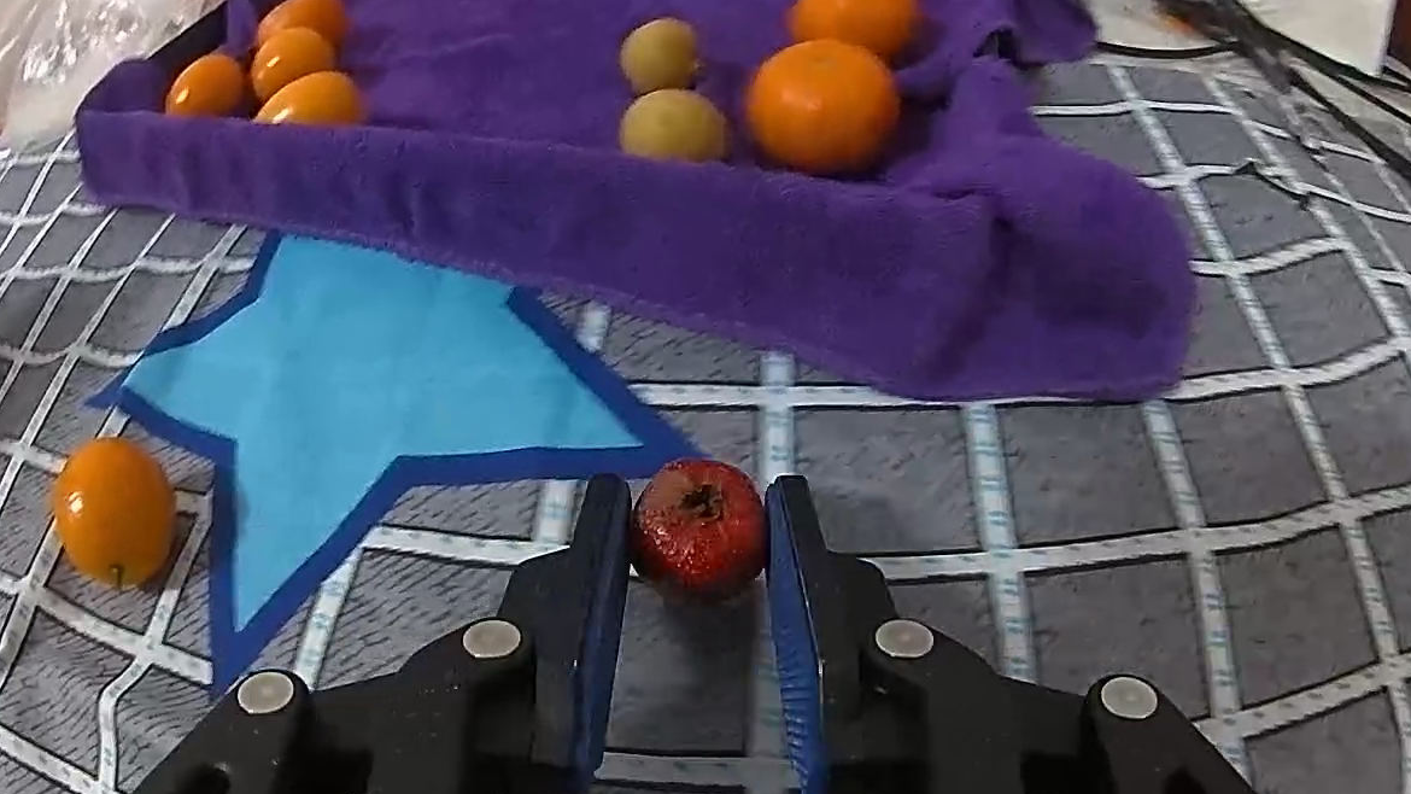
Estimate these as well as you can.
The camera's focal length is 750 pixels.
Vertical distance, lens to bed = 12.2 cm
